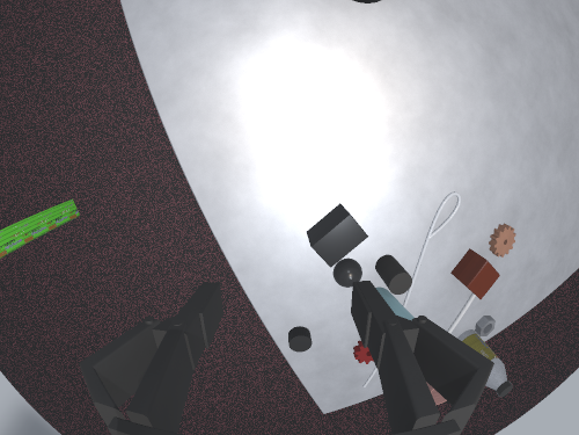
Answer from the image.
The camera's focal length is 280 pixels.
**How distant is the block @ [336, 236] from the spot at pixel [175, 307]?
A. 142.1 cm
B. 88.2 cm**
A

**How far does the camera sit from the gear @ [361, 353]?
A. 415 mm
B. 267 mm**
A

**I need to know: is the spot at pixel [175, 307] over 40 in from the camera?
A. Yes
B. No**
A

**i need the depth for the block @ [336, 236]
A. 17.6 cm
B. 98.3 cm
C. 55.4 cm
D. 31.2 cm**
D

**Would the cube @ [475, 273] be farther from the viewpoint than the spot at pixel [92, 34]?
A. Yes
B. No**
B

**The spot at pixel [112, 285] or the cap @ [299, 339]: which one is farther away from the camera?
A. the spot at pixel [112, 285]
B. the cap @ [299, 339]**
A

